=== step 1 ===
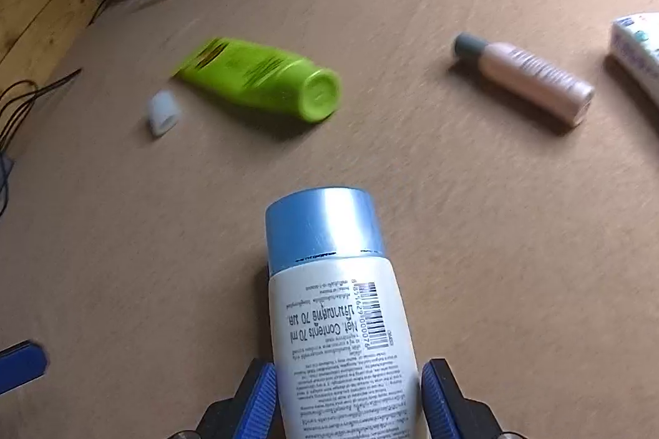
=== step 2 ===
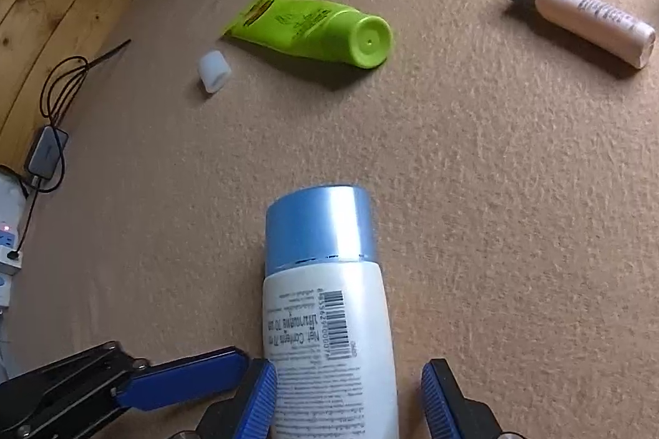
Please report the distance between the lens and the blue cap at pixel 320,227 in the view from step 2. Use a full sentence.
The distance between the camera and the blue cap at pixel 320,227 in the view from step 2 comes out to 12.6 cm.
